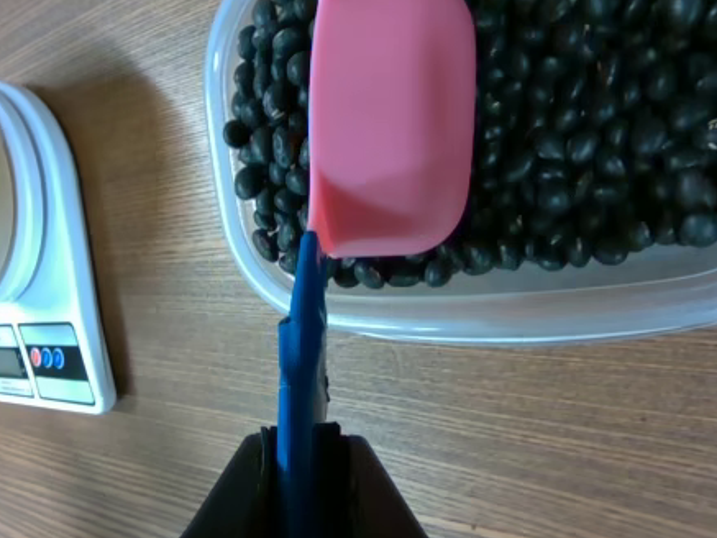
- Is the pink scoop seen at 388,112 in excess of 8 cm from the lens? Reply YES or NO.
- YES
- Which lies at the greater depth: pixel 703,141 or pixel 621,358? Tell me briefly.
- Pixel 621,358.
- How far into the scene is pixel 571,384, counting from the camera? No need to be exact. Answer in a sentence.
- I'd estimate 20 cm.
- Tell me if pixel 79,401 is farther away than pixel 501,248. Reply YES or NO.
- YES
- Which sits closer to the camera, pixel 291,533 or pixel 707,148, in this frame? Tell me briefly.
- Closer: pixel 291,533
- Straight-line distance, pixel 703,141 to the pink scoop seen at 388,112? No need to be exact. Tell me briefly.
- 8 cm or so.
